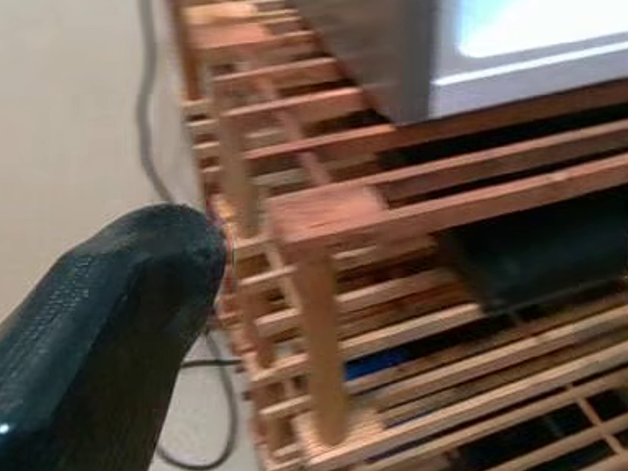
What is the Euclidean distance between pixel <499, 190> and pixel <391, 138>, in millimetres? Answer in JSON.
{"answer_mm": 69}
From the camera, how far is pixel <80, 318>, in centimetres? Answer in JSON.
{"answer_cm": 6.9}
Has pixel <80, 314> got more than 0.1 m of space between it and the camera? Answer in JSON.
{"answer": false}
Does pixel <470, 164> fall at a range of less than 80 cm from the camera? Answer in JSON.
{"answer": true}
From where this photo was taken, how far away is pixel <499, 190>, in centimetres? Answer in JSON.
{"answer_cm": 35.4}
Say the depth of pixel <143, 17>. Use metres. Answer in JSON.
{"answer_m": 0.724}
